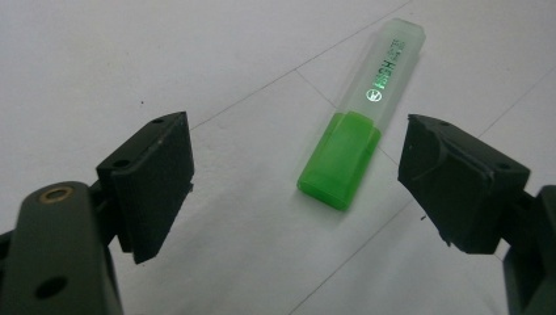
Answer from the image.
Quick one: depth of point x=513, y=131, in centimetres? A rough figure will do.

15 cm

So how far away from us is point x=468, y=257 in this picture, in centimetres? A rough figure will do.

12 cm

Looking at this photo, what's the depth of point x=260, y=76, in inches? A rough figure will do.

6 in

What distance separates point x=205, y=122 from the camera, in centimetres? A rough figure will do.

15 cm

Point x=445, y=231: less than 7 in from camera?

Yes

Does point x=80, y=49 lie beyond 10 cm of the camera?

Yes

